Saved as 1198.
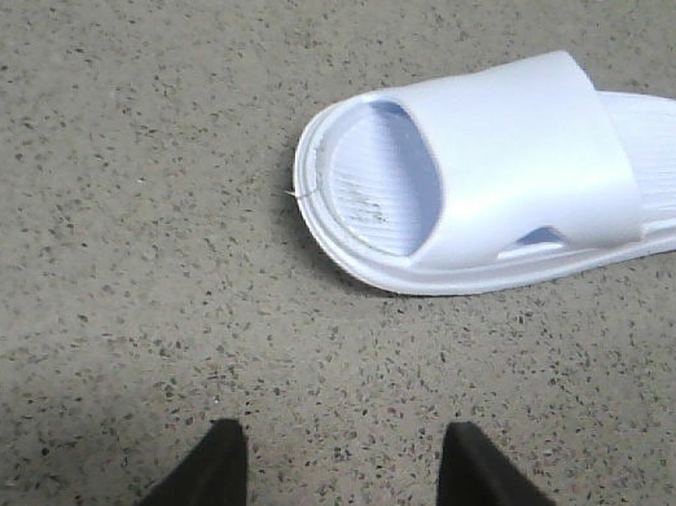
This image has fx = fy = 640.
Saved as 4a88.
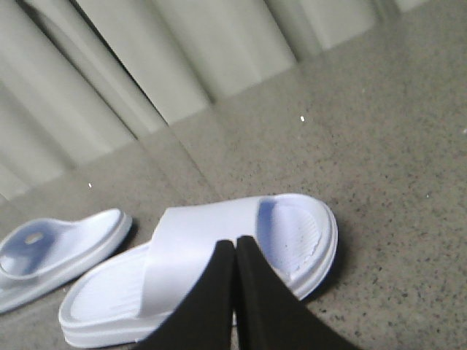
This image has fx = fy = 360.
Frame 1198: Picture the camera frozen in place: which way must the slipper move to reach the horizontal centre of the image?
left

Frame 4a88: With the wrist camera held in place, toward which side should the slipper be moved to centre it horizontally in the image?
right

